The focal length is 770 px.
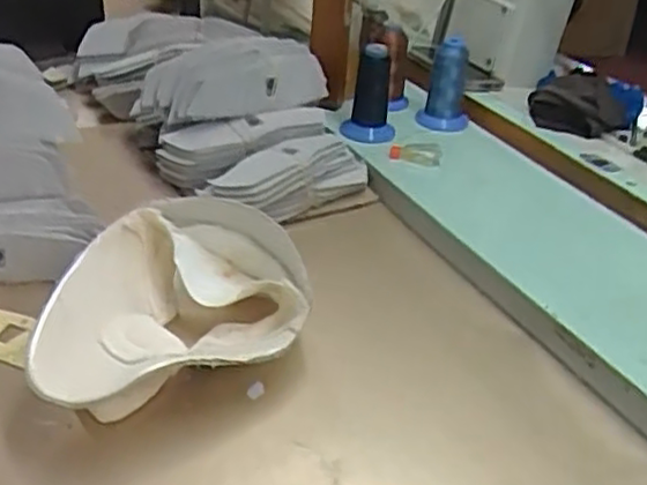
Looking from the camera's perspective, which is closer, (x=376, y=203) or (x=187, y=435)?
(x=187, y=435)

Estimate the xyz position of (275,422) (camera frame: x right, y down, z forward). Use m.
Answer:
(-0.037, 0.138, 0.597)

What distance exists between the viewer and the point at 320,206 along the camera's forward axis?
85.3 centimetres

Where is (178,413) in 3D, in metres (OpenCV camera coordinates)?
(-0.112, 0.132, 0.599)

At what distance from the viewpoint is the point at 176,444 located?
1.886ft

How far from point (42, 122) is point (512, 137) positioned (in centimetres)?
54.4

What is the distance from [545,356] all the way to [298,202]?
0.306m

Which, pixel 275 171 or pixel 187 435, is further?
pixel 275 171

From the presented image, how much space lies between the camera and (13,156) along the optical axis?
73.7 cm

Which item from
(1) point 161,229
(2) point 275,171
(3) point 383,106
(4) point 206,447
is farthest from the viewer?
(3) point 383,106

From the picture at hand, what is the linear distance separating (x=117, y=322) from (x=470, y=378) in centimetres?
29.7

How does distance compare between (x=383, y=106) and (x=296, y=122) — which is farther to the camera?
(x=383, y=106)

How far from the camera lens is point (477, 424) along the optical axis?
600 millimetres

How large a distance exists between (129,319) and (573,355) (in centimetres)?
37.1

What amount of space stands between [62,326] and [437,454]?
0.300 meters

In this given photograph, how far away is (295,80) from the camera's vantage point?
897mm

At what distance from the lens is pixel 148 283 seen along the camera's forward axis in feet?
2.217

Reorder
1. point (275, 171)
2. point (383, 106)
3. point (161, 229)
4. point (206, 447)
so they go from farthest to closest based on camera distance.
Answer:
1. point (383, 106)
2. point (275, 171)
3. point (161, 229)
4. point (206, 447)

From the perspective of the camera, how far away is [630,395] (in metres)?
0.614

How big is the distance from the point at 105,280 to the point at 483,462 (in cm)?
33.6

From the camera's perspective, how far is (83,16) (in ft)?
3.726

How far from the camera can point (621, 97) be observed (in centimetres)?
100.0

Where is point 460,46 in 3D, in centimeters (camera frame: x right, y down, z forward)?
(17.0, -24.2, 95.7)
